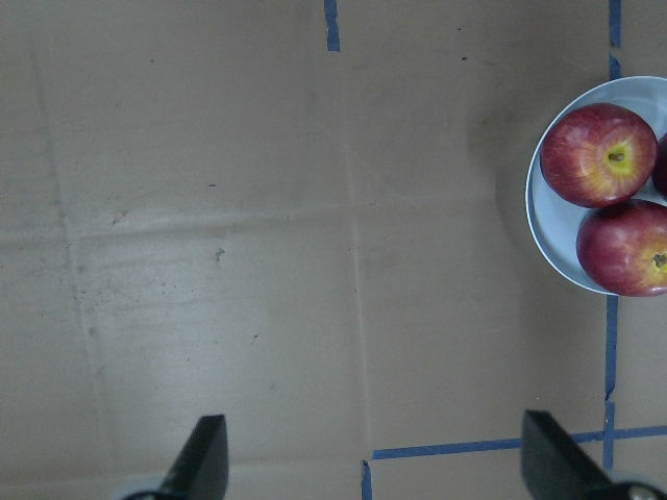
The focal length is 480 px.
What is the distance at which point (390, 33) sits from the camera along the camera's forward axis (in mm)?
400

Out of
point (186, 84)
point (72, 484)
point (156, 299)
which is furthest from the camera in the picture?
point (72, 484)

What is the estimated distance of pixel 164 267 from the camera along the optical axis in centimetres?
43.2

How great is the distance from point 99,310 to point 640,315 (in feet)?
1.62

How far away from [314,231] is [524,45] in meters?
0.24

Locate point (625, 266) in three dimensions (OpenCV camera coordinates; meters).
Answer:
(0.223, 0.011, 0.369)

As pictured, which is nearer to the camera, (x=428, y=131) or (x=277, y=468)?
(x=428, y=131)

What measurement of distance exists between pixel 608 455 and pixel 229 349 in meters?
0.38

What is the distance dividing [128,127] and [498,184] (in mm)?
322

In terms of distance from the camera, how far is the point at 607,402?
1.511 feet

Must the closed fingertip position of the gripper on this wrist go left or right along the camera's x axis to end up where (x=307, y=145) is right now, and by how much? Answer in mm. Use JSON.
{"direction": "left", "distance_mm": 35}

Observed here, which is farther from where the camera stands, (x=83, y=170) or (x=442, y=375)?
(x=442, y=375)

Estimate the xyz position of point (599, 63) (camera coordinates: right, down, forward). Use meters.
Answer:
(0.222, -0.159, 0.405)

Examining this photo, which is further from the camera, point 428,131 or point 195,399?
point 195,399

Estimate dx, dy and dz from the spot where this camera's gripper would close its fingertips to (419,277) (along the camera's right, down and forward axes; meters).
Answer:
(0.064, -0.034, 0.277)

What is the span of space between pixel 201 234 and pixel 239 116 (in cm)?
10.8

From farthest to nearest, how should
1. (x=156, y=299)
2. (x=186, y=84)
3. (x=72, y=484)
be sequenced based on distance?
(x=72, y=484) > (x=156, y=299) > (x=186, y=84)

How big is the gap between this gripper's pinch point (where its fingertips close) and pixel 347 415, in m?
0.32

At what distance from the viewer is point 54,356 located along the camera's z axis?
1.457 ft

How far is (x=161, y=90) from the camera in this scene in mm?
407

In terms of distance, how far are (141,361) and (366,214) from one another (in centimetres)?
24.8

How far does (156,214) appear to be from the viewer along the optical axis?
1.393 feet

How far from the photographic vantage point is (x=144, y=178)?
419 mm

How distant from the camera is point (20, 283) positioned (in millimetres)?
433

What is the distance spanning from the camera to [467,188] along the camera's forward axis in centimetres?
42.3

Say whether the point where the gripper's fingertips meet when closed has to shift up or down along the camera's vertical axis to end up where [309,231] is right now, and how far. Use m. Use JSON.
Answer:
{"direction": "up", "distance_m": 0.075}

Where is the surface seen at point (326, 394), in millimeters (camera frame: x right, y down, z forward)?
(-8, 134, 456)
